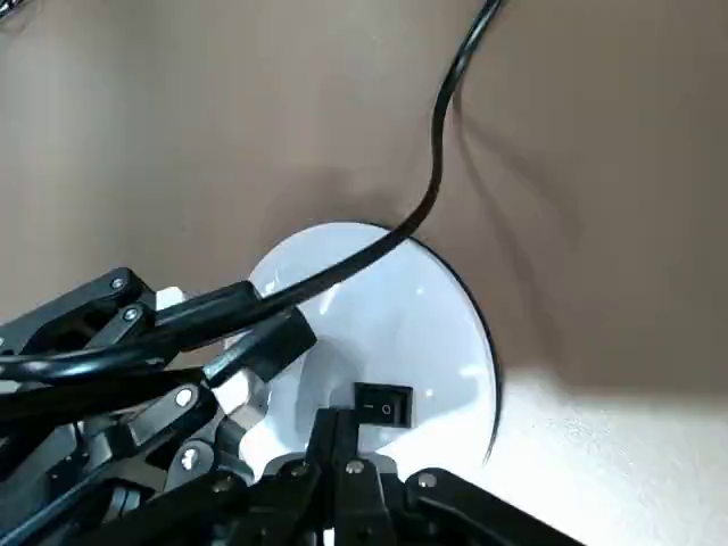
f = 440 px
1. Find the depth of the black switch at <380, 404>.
~183 mm
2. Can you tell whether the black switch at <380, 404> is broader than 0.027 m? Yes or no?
no
